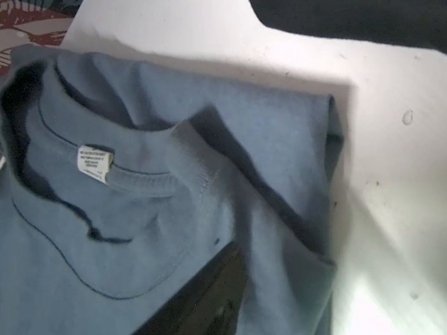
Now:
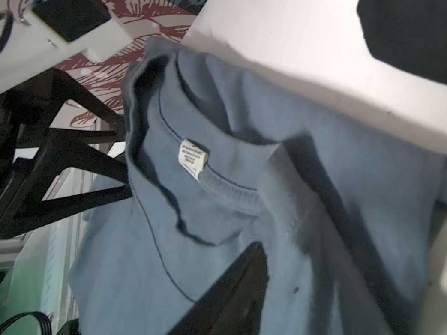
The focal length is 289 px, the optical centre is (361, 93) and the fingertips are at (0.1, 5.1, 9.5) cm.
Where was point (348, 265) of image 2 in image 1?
[264, 207]
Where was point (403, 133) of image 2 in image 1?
[298, 87]
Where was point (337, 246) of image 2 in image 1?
[250, 194]
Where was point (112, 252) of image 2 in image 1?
[11, 292]
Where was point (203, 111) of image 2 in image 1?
[98, 112]
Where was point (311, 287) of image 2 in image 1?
[231, 234]
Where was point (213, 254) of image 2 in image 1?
[134, 247]
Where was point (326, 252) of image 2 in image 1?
[241, 201]
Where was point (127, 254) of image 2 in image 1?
[32, 286]
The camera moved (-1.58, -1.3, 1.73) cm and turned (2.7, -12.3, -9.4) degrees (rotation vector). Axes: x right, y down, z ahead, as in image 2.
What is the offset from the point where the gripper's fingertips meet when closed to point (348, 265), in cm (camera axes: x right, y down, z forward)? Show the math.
Same point in image 1: (264, 207)
Lens distortion: small
Without the rotation = (264, 207) rotated by (-2.7, 12.3, 9.4) degrees = (311, 205)
Parallax in y = 205 − 265 = -60 px
Pixels from centre = 205 − 93 = 112 px
Depth = (focal length × move down − pixels from centre × move ahead) ÷ parallax = (289 × (-1.3) − 112 × 1.73) ÷ (-60) = (-375.7 − 193.76) ÷ (-60) = -569.46 ÷ (-60) = 9.5 cm
Right of the camera ≈ -0.4 cm
Down from the camera ≈ 5.3 cm
Offset = (right, down, depth) − fingertips = (-0.4, 5.3, 9.5) − (0.1, 5.1, 9.5) = (-0.5, 0.2, 0.0) cm
Would closing now pinch that exact spot? yes
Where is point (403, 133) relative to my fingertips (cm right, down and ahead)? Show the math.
Same point in image 1: (298, 87)
Lens distortion: small
Without the rotation = (298, 87) rotated by (-2.7, 12.3, 9.4) degrees = (361, 96)
Parallax in x = 361 − 403 = -42 px
Pixels from centre = 361 − 361 = 0 px
Depth = (focal length × move right − pixels from centre × move ahead) ÷ parallax = (289 × (-1.58) − 0 × 1.73) ÷ (-42) = (-456.62 − 0) ÷ (-42) = -456.62 ÷ (-42) = 10.9 cm
Right of the camera = (x − centre x) × depth ÷ focal length = (403 − 361) × 10.9 ÷ 289 = 1.6 cm
Down from the camera = (y − centre y) × depth ÷ focal length = (133 − 93) × 10.9 ÷ 289 = 1.5 cm
Offset = (right, down, depth) − fingertips = (1.6, 1.5, 10.9) − (0.1, 5.1, 9.5) = (1.5, -3.6, 1.4) cm
Would closing now pinch that exact spot? no
